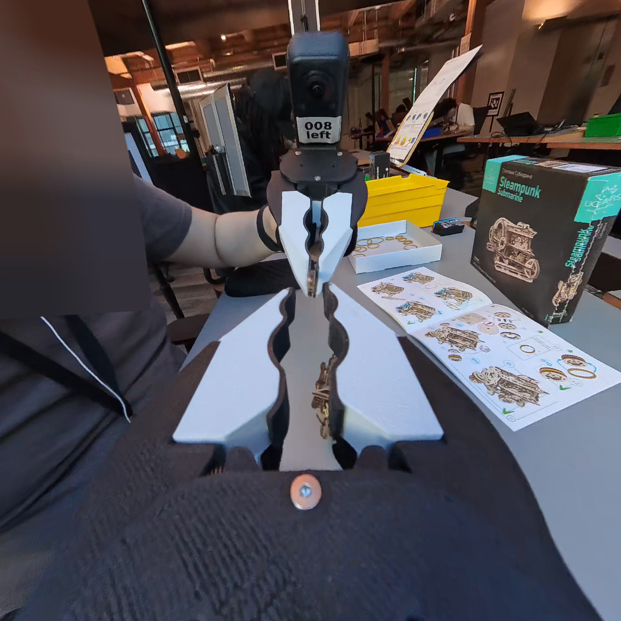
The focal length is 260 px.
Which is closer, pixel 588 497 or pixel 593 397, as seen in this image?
pixel 588 497

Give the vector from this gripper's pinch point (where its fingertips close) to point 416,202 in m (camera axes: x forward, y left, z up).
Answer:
(0.481, -0.259, 0.249)

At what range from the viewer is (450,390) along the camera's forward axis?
0.075 metres

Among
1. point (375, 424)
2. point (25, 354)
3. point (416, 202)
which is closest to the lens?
point (375, 424)

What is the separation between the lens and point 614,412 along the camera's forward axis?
229 millimetres

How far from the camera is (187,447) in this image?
62 mm

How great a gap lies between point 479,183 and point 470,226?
4116mm

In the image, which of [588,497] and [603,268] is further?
[603,268]

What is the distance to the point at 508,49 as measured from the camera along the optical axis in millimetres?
4548

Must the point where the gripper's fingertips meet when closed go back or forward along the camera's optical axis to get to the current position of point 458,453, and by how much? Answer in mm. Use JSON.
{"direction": "back", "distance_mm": 93}

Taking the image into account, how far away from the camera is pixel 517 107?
196.54 inches

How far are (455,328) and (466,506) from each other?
1.093 ft

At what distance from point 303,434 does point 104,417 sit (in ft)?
0.729

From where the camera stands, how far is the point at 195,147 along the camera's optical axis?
1539 mm

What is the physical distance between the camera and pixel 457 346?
31.3cm

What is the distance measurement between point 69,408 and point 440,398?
0.344m

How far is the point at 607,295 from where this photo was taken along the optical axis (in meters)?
0.357

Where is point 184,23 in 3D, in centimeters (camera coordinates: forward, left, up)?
(393.0, 189.5, 432.5)

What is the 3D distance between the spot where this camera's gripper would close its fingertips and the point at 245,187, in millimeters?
910

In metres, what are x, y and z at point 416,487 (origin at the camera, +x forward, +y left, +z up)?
(0.051, -0.021, -0.034)

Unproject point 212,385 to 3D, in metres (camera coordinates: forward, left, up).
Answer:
(0.077, 0.029, -0.022)

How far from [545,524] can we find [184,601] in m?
0.064

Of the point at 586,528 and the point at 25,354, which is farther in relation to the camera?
the point at 25,354

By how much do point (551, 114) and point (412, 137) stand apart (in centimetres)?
629.1

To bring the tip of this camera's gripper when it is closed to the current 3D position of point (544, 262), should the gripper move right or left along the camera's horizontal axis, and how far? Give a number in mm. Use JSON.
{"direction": "right", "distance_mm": 273}

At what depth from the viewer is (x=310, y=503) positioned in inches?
2.06

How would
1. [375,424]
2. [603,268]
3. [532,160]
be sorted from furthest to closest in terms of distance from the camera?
[603,268] → [532,160] → [375,424]
